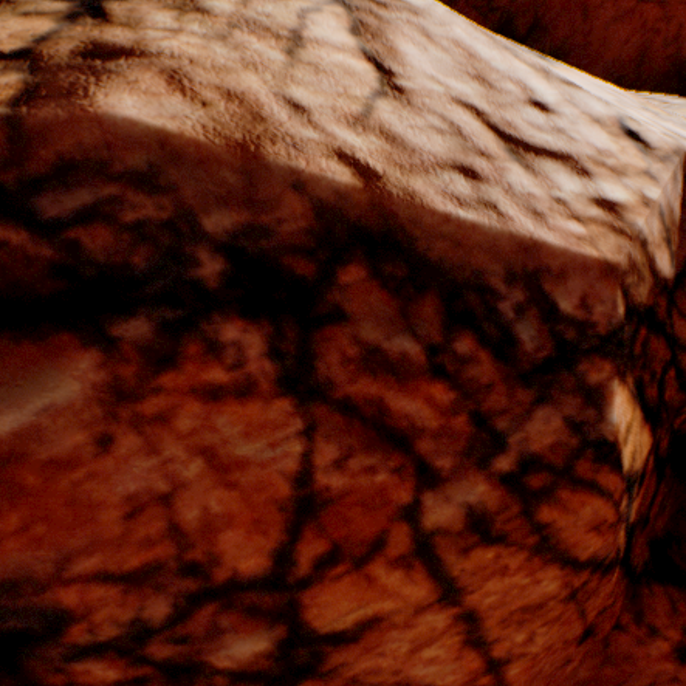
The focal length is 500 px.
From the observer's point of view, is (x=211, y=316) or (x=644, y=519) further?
(x=644, y=519)

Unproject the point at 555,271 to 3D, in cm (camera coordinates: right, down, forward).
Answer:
(137, -45, 311)

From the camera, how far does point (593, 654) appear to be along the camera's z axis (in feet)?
12.4

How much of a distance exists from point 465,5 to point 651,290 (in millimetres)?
11790

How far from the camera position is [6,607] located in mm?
2474

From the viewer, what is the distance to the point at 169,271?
2.68 meters

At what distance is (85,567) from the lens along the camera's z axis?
2.53 metres

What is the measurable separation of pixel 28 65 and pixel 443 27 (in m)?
3.11

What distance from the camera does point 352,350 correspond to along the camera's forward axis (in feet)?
9.29

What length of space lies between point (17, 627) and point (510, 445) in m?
2.79

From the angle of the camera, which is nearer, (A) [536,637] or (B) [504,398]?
(B) [504,398]

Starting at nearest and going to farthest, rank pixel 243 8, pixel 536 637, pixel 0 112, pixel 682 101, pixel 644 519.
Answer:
pixel 0 112
pixel 536 637
pixel 243 8
pixel 644 519
pixel 682 101

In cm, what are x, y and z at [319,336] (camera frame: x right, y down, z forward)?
(-11, -2, 280)

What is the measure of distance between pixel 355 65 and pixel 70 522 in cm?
332

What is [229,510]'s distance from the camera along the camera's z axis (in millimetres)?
2648

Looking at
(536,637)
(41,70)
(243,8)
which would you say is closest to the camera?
(41,70)

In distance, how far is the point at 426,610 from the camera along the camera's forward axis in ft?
9.34

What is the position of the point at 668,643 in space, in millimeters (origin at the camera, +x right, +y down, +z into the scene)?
(2870, 2647, 3787)

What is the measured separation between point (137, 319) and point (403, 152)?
1849mm

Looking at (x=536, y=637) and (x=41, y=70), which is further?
(x=536, y=637)

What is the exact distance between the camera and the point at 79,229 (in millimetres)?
2636

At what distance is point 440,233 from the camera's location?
298 centimetres

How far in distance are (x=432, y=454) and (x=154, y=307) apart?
5.61 feet
